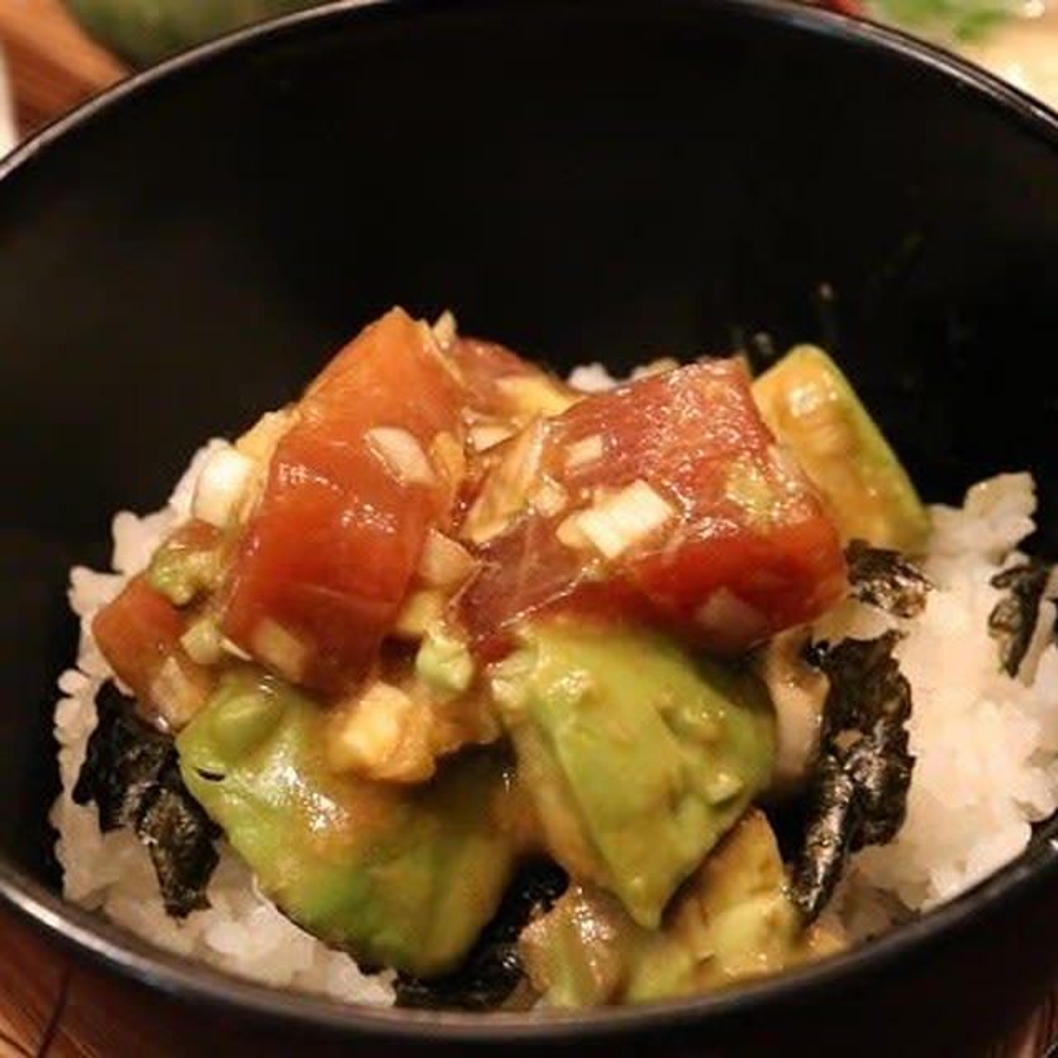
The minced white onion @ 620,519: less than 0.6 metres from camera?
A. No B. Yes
B

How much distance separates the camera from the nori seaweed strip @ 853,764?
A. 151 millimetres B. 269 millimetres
B

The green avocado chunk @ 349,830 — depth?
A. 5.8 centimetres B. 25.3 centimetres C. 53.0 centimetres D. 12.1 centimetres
B

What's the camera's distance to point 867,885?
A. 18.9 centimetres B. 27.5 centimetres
B

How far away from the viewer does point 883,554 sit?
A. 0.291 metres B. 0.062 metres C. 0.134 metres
A

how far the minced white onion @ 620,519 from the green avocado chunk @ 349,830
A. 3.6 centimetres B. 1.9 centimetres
A

